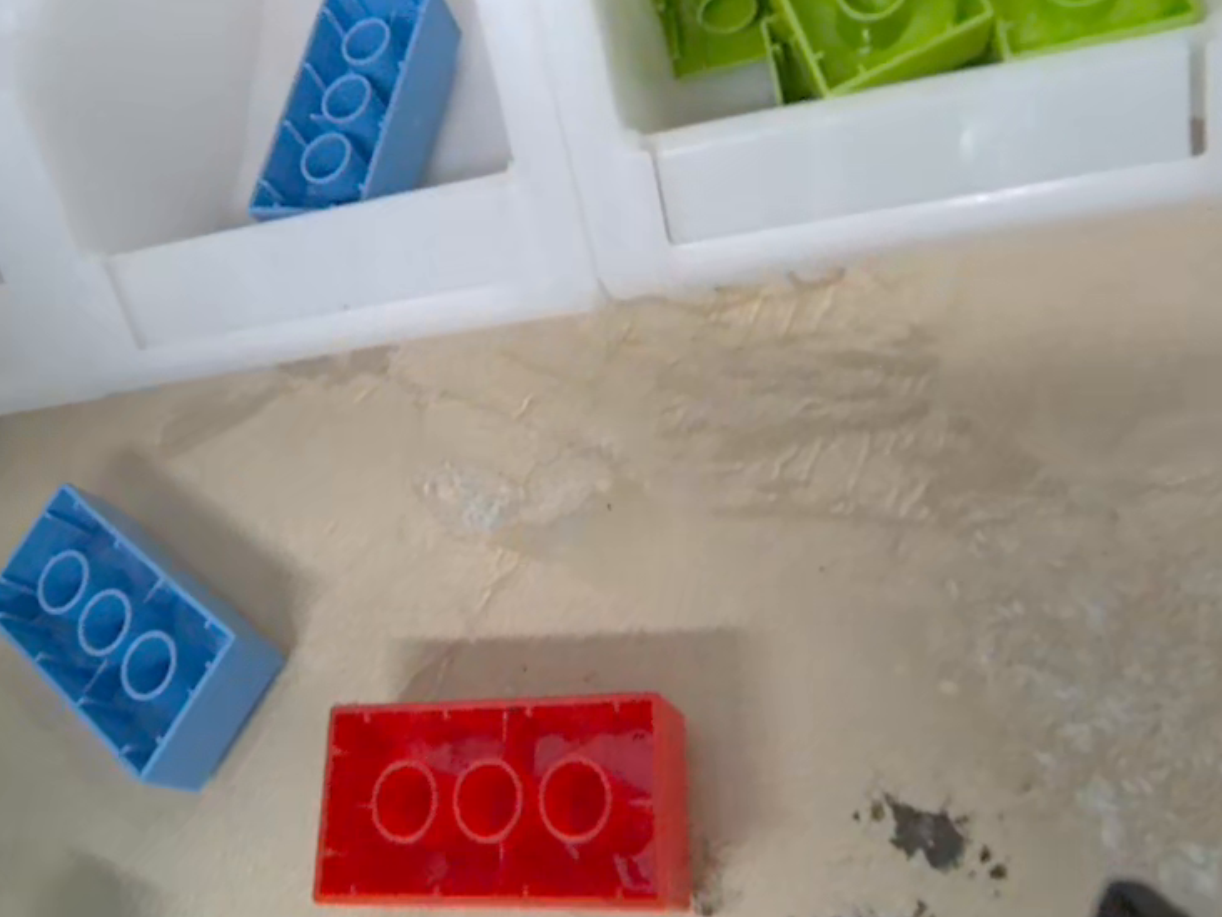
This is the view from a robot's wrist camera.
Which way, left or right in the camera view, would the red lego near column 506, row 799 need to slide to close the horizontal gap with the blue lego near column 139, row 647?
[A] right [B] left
[B] left
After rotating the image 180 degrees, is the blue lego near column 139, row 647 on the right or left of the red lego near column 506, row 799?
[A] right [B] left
[A] right
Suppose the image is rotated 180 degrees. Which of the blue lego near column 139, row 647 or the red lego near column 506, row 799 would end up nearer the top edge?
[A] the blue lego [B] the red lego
[B] the red lego
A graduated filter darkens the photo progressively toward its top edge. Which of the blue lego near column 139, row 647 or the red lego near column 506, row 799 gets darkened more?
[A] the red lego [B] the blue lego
[B] the blue lego
